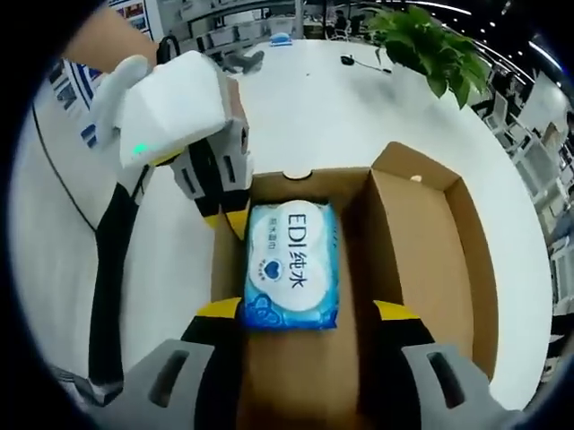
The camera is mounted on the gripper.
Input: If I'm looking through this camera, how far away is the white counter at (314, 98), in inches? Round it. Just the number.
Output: 16
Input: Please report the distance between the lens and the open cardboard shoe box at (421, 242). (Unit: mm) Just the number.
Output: 159
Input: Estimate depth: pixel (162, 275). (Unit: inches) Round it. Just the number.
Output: 9
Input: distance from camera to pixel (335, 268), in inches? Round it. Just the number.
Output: 7
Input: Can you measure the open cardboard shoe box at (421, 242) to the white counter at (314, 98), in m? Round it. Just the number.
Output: 0.43
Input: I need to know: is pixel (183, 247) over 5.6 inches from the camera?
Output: Yes
